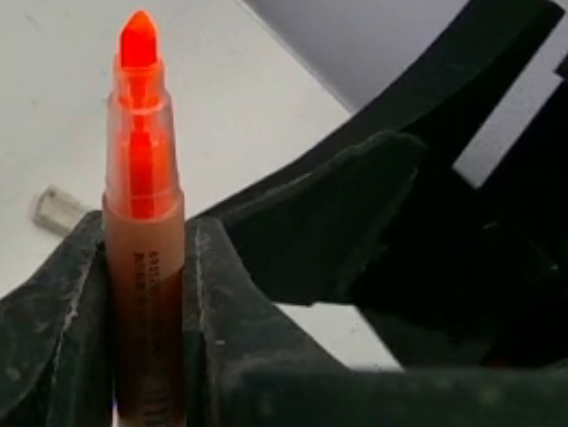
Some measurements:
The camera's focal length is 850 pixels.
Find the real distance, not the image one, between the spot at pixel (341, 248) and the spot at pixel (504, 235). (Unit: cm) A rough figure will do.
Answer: 4 centimeters
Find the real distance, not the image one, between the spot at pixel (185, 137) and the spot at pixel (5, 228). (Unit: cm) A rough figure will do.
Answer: 16 centimeters
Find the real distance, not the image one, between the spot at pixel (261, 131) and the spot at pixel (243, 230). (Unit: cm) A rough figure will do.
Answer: 41 centimeters
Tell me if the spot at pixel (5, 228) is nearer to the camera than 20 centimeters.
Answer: No
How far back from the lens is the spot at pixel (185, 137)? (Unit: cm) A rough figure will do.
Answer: 55 centimeters
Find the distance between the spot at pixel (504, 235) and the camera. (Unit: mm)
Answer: 222 millimeters
